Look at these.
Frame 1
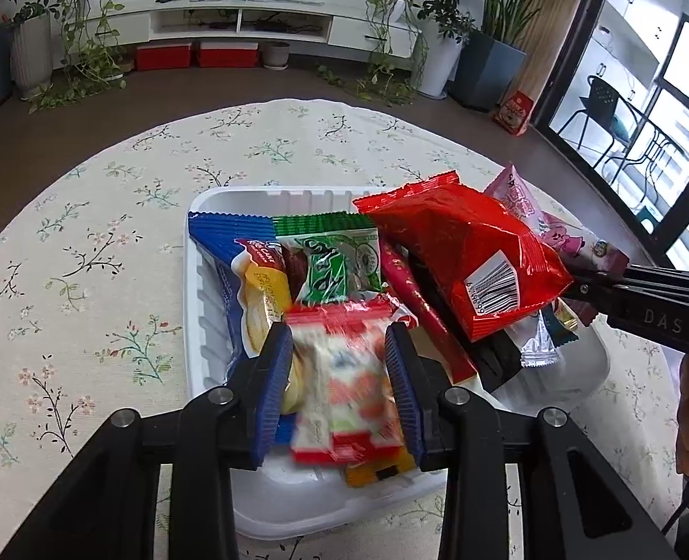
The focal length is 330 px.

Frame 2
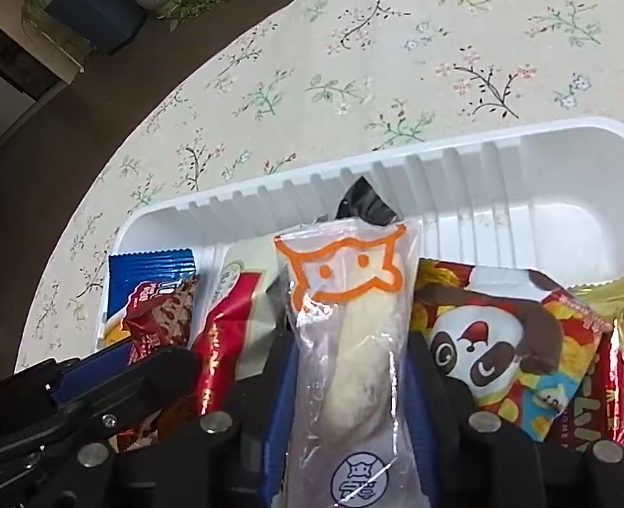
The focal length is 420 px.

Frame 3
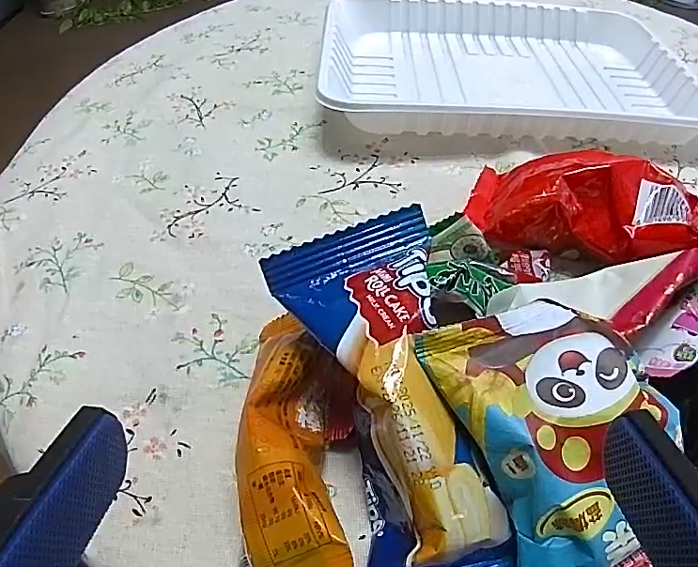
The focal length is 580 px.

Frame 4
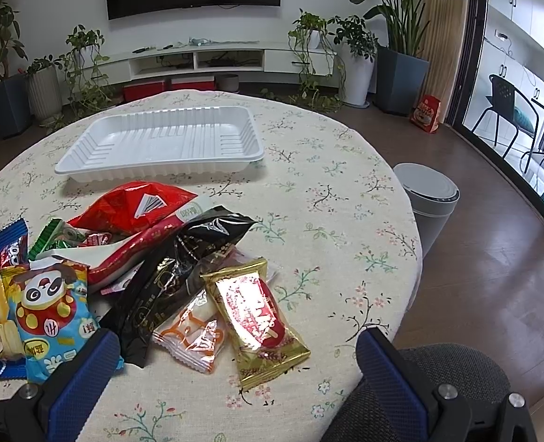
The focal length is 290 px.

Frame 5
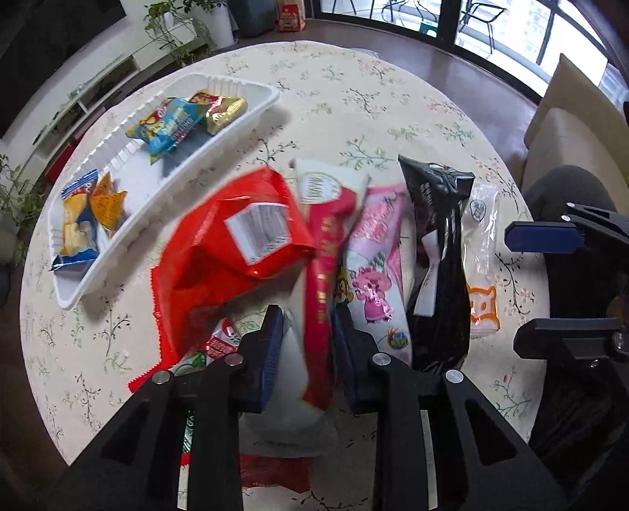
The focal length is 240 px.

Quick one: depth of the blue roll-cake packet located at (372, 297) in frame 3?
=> Depth: 19 cm.
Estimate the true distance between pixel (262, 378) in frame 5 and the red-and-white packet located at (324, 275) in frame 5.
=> That's roughly 5 cm.
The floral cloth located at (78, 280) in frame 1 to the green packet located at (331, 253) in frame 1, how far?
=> Somewhere around 18 cm.
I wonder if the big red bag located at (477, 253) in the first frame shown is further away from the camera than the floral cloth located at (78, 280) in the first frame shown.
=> no
